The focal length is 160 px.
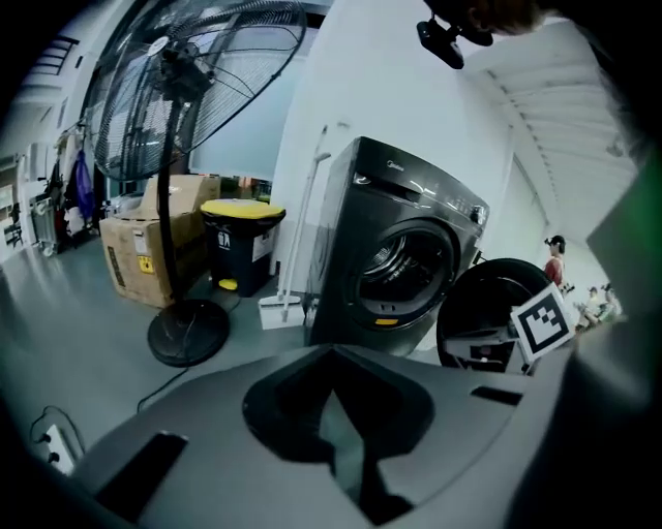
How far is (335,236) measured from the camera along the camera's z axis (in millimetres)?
412

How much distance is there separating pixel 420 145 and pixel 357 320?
133.8cm

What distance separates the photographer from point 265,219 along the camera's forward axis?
0.79m

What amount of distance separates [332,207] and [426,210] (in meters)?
0.29

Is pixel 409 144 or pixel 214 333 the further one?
pixel 409 144

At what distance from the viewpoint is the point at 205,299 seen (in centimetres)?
79.8

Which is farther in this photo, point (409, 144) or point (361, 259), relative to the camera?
point (409, 144)

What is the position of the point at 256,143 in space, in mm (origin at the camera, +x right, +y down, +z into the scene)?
(-628, -1055, 1050)

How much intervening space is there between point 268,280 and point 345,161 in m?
1.01

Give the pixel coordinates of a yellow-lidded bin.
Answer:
(240, 242)

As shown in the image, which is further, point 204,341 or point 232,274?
point 232,274

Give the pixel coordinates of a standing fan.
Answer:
(186,330)

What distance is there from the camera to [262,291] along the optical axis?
1.02m

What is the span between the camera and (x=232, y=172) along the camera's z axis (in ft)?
3.71

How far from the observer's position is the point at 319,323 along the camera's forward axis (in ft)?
1.79

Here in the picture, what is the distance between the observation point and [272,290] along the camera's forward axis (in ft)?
3.48

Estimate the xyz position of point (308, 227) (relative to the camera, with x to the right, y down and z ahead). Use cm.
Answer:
(-12.9, -23.7, 92.9)

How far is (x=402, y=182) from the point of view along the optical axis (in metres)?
0.35

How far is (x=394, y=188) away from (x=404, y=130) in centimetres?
102.6
